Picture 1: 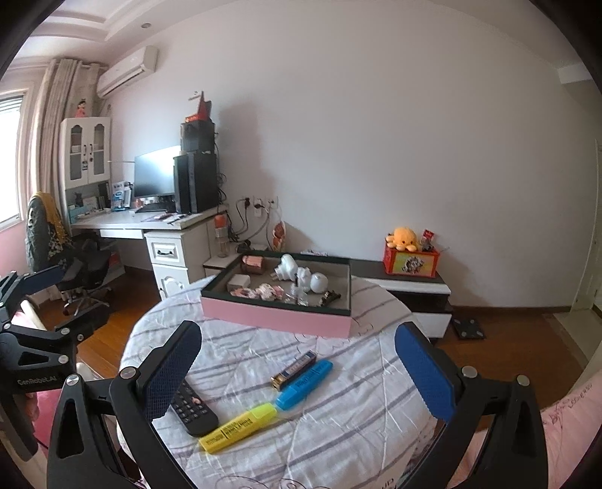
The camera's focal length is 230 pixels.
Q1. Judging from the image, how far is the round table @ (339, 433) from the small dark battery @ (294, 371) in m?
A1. 0.109 metres

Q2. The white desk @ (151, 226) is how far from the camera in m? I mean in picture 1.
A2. 1.116 metres

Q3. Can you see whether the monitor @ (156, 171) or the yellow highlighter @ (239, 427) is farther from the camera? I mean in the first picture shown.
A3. the monitor

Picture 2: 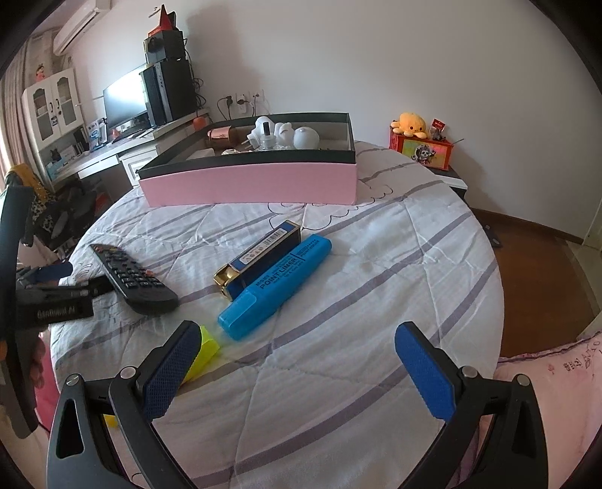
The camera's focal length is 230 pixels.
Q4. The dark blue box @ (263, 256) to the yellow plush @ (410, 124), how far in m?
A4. 1.131 metres

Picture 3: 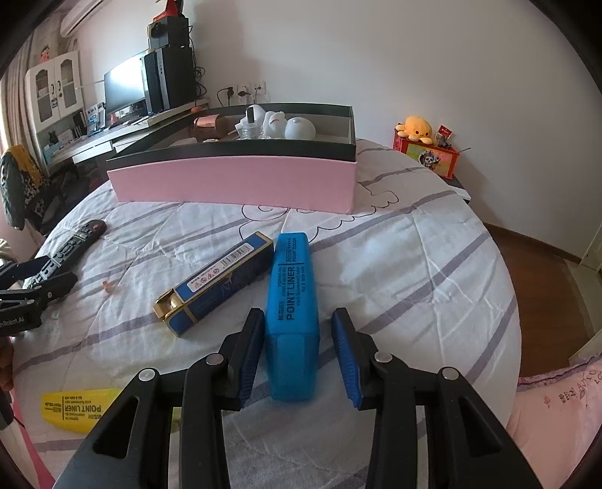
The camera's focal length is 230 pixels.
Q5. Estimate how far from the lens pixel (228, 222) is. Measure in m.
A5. 0.178 metres

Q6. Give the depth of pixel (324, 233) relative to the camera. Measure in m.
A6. 0.165 metres

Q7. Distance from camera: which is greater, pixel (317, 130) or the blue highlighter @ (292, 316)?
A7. pixel (317, 130)

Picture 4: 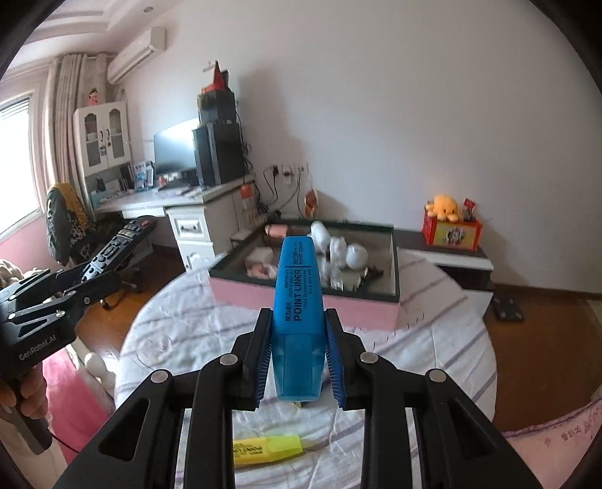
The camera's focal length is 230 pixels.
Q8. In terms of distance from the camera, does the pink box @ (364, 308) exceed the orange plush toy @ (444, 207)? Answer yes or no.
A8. no

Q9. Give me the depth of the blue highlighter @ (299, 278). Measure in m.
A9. 0.124 metres

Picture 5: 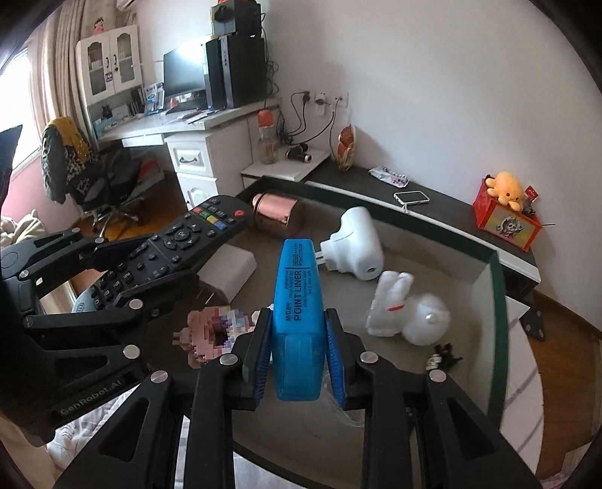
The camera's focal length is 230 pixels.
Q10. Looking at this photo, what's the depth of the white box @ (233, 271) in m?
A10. 0.201 metres

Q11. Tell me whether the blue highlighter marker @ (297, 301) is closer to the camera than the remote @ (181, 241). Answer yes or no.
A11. yes

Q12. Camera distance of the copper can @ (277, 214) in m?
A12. 0.233 metres

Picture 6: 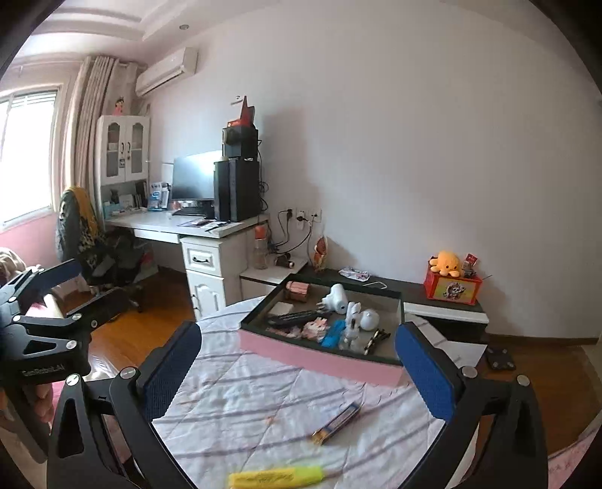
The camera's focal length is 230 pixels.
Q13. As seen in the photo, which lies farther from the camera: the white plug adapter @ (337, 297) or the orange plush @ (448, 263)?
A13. the orange plush

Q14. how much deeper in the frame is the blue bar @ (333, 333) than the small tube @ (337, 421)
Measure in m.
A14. 0.177 metres

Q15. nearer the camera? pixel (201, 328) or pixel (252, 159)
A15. pixel (201, 328)

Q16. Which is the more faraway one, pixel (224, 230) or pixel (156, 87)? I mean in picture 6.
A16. pixel (156, 87)

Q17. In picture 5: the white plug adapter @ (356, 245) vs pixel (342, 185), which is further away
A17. pixel (342, 185)

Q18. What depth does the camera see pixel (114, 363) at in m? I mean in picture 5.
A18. 0.061 metres

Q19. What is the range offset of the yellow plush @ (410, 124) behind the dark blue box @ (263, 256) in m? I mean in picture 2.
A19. 0.726 metres

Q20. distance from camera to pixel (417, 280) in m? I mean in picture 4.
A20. 0.360 metres

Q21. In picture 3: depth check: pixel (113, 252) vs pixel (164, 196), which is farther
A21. pixel (164, 196)

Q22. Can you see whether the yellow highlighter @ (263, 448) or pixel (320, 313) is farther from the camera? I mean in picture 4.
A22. the yellow highlighter @ (263, 448)

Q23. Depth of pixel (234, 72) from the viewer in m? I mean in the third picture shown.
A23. 0.955 metres

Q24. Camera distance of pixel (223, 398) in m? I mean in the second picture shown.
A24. 0.105 metres

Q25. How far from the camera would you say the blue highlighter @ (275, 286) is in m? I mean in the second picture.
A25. 0.149 metres

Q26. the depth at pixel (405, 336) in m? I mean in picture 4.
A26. 0.263 metres

